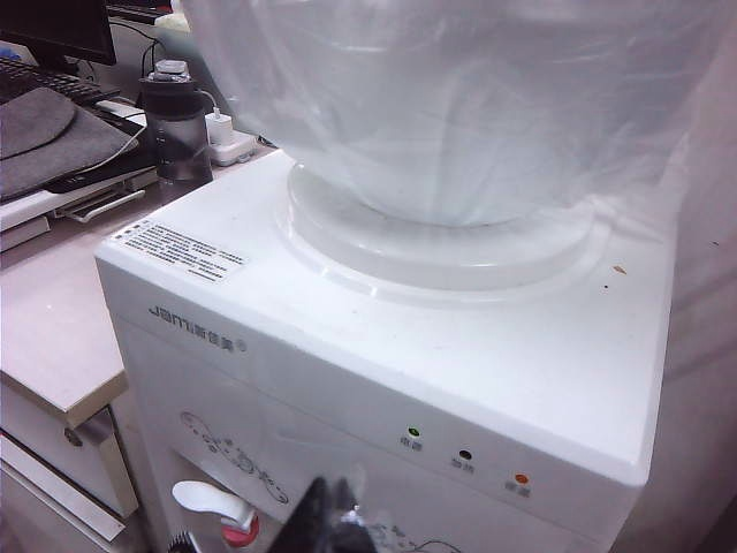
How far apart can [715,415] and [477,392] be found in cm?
37.4

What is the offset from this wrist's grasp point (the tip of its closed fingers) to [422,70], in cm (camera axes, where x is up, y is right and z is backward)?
(11.3, 2.6, -9.9)

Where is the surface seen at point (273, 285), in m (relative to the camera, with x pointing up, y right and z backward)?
(-0.005, -0.054, -0.278)

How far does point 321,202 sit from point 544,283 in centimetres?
13.7

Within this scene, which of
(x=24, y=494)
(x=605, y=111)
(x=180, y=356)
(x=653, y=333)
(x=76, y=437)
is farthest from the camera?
(x=24, y=494)

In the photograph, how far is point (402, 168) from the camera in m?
0.24

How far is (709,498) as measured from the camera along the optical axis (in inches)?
20.63

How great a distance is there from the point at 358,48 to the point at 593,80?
0.09 metres

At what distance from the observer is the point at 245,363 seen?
0.27 metres

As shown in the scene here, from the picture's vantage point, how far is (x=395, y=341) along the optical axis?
24.6 cm

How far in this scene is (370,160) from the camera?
0.24 metres

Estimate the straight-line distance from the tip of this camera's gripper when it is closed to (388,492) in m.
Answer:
0.18

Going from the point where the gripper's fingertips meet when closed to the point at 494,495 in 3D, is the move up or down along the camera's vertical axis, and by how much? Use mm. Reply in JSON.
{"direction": "down", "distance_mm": 59}

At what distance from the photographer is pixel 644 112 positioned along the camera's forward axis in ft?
0.69

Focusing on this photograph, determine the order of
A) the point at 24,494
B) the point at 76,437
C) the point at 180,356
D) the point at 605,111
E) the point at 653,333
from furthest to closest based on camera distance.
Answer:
the point at 24,494 → the point at 76,437 → the point at 180,356 → the point at 653,333 → the point at 605,111

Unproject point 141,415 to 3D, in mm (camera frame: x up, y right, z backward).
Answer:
(-97, -162, -366)

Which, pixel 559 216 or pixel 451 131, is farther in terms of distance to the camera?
pixel 559 216

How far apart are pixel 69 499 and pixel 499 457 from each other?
1.900ft

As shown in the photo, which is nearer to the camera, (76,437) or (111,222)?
(76,437)

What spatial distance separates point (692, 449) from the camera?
1.653ft

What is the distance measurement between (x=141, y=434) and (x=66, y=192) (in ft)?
1.36

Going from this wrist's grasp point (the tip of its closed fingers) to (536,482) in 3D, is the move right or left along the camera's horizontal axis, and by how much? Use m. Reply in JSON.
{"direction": "right", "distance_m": 0.074}

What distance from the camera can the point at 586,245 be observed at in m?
0.31

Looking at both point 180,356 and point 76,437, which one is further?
point 76,437

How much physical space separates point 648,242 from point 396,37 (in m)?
0.22

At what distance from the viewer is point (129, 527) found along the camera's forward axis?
58.4 centimetres

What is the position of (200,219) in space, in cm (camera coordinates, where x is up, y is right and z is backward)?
(3.5, -10.9, -32.8)
